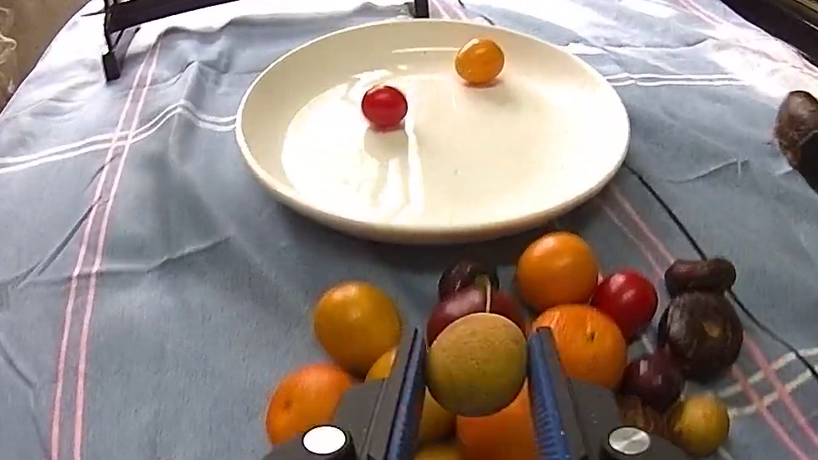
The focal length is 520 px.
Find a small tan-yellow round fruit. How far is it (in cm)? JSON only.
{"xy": [477, 364], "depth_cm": 11.0}
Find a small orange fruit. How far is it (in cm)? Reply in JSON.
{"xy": [479, 61], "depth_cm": 38.0}
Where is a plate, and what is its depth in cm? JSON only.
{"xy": [481, 187], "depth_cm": 30.8}
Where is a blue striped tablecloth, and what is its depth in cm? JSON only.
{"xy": [63, 254], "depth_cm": 24.3}
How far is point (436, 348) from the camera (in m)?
0.116
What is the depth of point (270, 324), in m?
0.229
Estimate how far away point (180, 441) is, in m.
0.180
